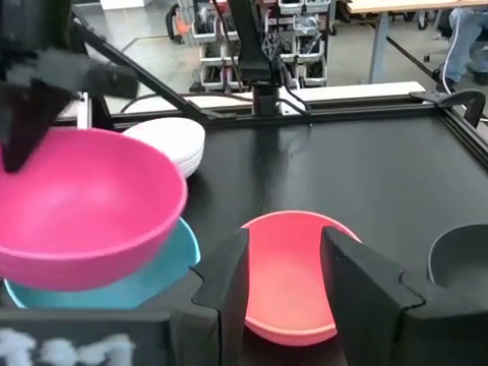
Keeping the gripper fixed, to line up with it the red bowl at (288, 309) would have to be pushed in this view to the left.
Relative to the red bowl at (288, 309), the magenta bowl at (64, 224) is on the left in the image.
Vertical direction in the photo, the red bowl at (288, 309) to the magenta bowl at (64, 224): up.
